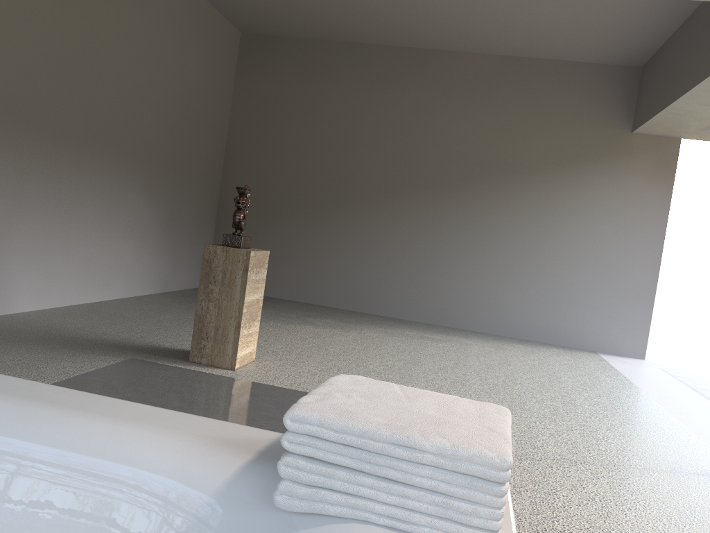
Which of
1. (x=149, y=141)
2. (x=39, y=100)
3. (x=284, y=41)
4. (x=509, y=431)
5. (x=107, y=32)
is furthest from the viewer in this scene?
(x=284, y=41)

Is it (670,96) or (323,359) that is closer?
(323,359)

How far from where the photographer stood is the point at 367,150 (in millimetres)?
6924

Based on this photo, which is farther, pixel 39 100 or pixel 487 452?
pixel 39 100

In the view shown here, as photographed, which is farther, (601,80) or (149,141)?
(601,80)

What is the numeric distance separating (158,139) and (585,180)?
171 inches

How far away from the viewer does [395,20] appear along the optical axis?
6.04 metres

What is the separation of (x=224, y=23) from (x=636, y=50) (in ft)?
13.9

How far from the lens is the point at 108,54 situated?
4.83 metres

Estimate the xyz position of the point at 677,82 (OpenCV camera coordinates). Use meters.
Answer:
(2.64, -1.45, 5.02)

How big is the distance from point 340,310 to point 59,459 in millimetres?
5862

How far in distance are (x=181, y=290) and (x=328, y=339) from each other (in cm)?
235

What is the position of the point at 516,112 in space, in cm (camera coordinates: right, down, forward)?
(174, -159, 661)

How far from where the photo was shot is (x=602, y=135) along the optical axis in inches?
254

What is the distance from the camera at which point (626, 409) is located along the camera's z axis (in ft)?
13.1

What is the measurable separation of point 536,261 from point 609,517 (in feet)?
15.1

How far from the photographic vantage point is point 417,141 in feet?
22.4

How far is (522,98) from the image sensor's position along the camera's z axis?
6599 mm

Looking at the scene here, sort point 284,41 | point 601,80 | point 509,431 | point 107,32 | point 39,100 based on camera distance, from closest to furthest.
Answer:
point 509,431
point 39,100
point 107,32
point 601,80
point 284,41

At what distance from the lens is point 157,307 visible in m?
5.34

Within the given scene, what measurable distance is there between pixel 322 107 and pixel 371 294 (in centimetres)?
220

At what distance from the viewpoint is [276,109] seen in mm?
7115

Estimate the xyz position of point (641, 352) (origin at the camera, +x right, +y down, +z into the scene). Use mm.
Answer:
(2993, 965, 6419)
